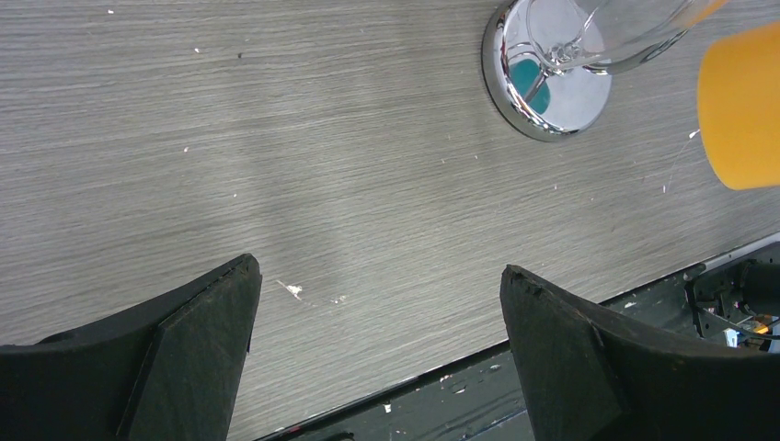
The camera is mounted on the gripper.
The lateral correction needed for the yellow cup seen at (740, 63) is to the right.
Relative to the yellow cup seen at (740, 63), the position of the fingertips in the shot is lower.
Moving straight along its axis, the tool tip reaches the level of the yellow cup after 0.093m.
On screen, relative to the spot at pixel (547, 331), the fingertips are higher.
